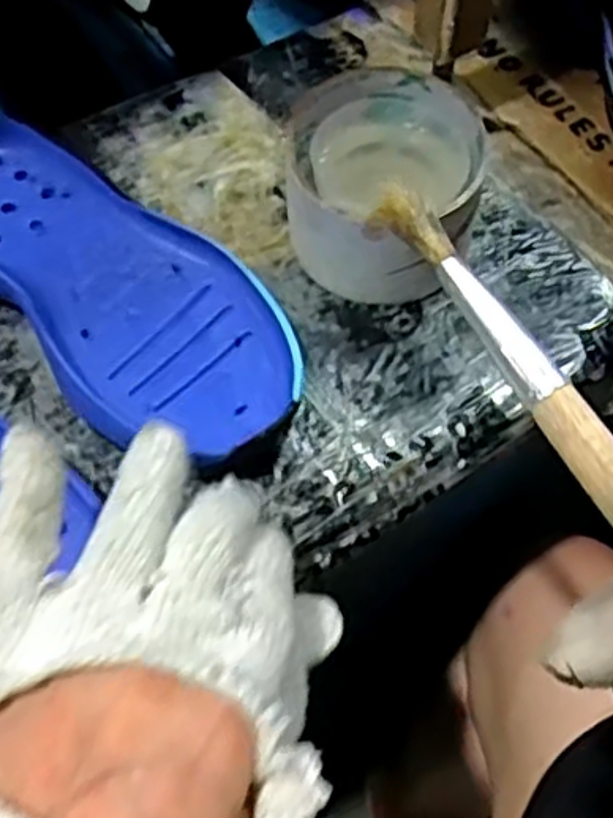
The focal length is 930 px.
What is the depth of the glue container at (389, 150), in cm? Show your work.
Edge pixels: (383, 68), (383, 305)
Actual span ≈ 9.9 cm
Span in pixels = 305 - 68 = 237 px
Depth = focal length * actual span / span in pixels = 930 * 9.9 / 237 = 38.8 cm
